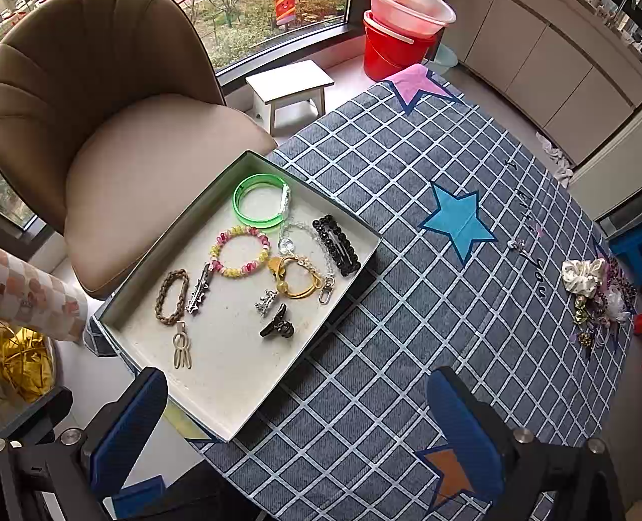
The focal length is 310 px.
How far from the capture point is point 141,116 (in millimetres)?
594

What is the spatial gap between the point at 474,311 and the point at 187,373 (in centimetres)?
37.6

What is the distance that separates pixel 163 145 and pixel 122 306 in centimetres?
40.0

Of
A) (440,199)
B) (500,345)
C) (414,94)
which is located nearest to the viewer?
(500,345)

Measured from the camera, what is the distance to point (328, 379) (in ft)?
1.097

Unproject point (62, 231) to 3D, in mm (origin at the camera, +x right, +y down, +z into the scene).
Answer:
(-556, -77, 494)

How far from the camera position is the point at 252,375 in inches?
12.76

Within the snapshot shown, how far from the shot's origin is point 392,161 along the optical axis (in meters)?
0.447

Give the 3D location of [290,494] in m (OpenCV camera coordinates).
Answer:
(-0.030, 0.270, 0.281)

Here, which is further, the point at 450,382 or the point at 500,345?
the point at 500,345

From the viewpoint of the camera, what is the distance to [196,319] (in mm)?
336

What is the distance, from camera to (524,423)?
13.07 inches

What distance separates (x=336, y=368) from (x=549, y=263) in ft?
1.331

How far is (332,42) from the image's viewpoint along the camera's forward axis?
3.955ft

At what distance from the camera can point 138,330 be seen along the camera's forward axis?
1.064 ft

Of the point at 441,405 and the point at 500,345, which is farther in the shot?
the point at 500,345

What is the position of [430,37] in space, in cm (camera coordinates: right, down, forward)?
(49.0, -96.9, 101.7)

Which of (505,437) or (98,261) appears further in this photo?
(98,261)

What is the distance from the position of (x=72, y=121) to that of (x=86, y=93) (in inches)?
3.02

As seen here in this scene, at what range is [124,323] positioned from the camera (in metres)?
0.325

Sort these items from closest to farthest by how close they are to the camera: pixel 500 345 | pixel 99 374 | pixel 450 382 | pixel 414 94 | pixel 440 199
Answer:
pixel 450 382
pixel 500 345
pixel 440 199
pixel 414 94
pixel 99 374

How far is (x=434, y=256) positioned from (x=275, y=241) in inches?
8.31

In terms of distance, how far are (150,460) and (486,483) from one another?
3.392 feet
